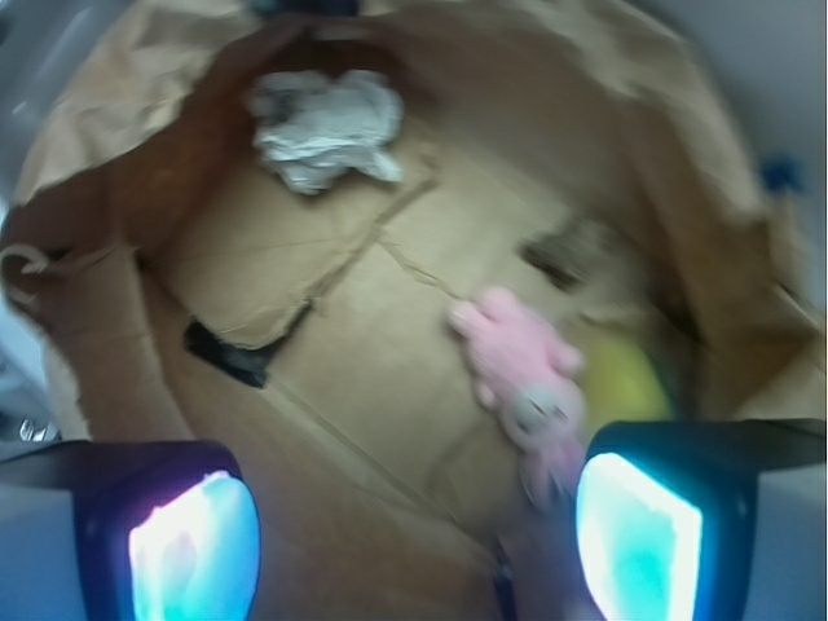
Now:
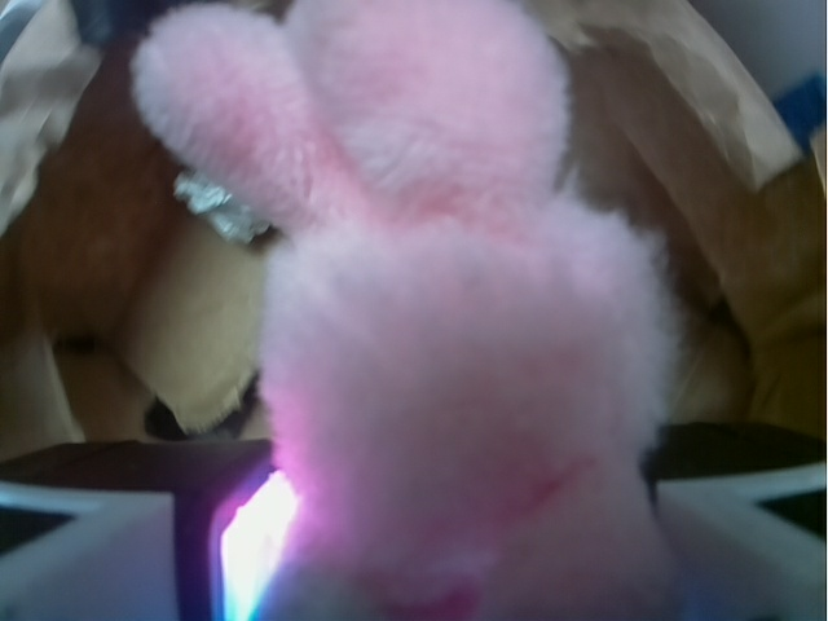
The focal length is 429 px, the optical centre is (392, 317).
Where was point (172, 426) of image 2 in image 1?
[212, 343]
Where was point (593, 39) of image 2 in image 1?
[635, 93]
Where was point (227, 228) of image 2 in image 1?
[299, 178]
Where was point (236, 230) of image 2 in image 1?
[307, 182]
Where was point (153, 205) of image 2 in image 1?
[215, 145]
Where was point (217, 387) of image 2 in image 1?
[260, 317]
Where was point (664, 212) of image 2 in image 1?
[654, 230]
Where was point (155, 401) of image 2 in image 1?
[194, 322]
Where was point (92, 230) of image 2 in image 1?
[159, 159]
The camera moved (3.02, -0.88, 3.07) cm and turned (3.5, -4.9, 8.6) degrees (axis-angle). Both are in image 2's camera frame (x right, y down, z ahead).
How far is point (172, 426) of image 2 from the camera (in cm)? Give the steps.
In image 1: (212, 343)
Lens distortion: small
Corrected for the turn = (212, 343) rotated by (-3.5, 4.9, -8.6) degrees = (260, 392)
Parallax in x = 260 - 172 = 88 px
Pixels from centre = 260 - 392 = -132 px
Depth = (focal length * move right - pixels from centre * move ahead) / parallax = (429 * 3.02 - (-132) * 3.07) / 88 = (1295.58 - (-405.24)) / 88 = 1700.82 / 88 = 19.3 cm
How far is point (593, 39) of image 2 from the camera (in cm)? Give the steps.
In image 1: (635, 93)
Lens distortion: too large to triangulate
Depth by eye ~ 9.9 cm
